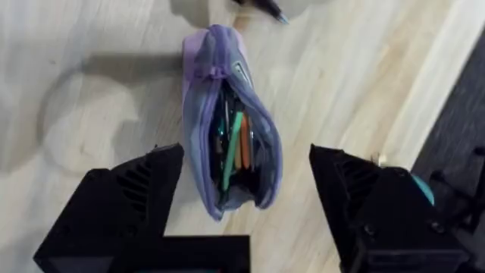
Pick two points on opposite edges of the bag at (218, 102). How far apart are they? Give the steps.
Real span ≈ 21.2 cm
Edge pixels: (196, 33), (250, 199)
Span in pixels = √((250 - 196)² + (199 - 33)²) = 175 px
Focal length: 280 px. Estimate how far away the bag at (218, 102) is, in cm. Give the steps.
Depth = focal length × real span / span in pixels = 280 × 21.2 / 175 = 33.9 cm
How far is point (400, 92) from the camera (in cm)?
45.4
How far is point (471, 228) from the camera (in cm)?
201.5
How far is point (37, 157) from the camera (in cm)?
31.5
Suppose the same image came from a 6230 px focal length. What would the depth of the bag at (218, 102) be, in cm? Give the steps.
Depth = focal length × real span / span in pixels = 6230 × 21.2 / 175 = 754.7 cm
